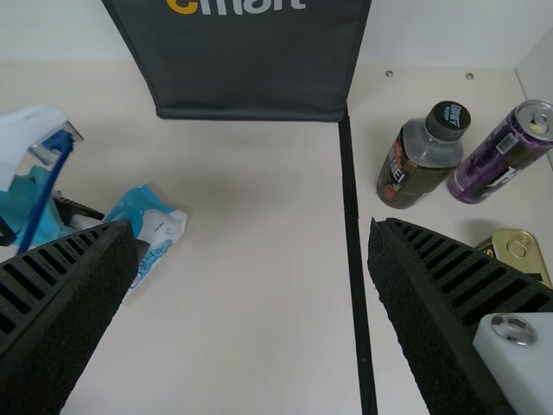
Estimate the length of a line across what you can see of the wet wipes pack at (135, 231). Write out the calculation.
Real size ≈ 8.3 cm
Opposite edges: (111, 210), (163, 255)
Size in pixels = √((163 - 111)² + (255 - 210)²) = 69 px
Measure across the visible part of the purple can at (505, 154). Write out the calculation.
Real size ≈ 5.5 cm
Opposite edges: (490, 135), (519, 171)
Size in pixels = √((519 - 490)² + (171 - 135)²) = 46 px
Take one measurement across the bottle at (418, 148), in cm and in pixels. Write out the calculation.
Real size ≈ 7.5 cm
Opposite edges: (401, 131), (446, 176)
Size in pixels = √((446 - 401)² + (176 - 131)²) = 64 px
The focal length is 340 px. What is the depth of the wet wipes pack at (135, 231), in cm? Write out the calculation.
Distance = focal length × real size / size in pixels = 340 × 8.3 / 69 = 40.9 cm
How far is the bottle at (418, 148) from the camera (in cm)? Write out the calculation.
Distance = focal length × real size / size in pixels = 340 × 7.5 / 64 = 39.8 cm
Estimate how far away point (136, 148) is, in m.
0.520
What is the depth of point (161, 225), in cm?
41.2
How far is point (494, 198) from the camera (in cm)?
49.3
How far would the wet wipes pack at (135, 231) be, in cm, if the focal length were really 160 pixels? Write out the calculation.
Distance = focal length × real size / size in pixels = 160 × 8.3 / 69 = 19.2 cm
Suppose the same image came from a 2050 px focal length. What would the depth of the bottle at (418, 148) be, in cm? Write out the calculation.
Distance = focal length × real size / size in pixels = 2050 × 7.5 / 64 = 240.2 cm
